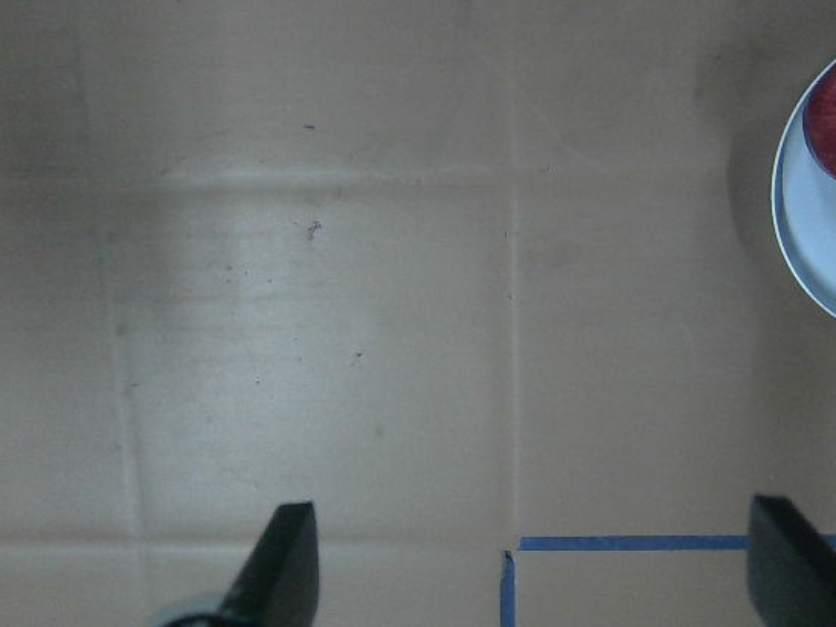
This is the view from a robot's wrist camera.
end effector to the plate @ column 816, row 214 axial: 0.253 metres
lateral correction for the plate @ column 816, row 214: right
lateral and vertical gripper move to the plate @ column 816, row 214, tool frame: right by 0.180 metres; up by 0.060 metres
